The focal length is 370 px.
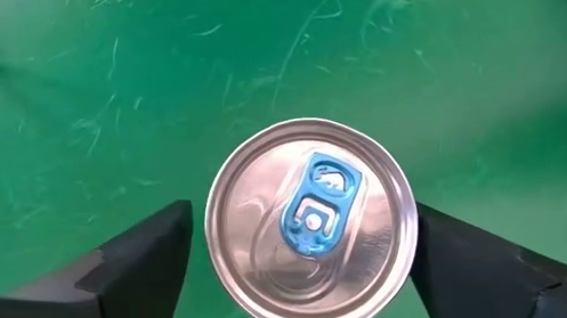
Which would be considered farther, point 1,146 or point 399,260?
point 1,146

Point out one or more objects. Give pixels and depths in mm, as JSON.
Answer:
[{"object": "can", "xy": [312, 225], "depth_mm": 93}]

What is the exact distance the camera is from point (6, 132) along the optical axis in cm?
21.4

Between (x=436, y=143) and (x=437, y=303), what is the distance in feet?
0.563

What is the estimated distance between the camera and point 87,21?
23.2 cm

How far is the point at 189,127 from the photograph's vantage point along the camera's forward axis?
0.744ft

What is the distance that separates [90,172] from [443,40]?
9.62 inches

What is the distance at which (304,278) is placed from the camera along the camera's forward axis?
3.57 inches

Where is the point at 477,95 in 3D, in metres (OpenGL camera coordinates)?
(0.129, 0.043, -0.249)

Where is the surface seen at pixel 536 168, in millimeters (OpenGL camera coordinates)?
(166, -6, -245)

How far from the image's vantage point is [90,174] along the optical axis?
216 mm

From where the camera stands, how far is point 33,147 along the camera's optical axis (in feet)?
0.702

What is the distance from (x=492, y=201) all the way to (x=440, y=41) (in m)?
0.111

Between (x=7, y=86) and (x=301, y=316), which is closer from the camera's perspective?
(x=301, y=316)

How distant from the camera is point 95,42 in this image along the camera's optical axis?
230 mm

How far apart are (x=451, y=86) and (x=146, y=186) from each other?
0.207 meters

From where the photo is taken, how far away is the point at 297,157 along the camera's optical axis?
0.097 m
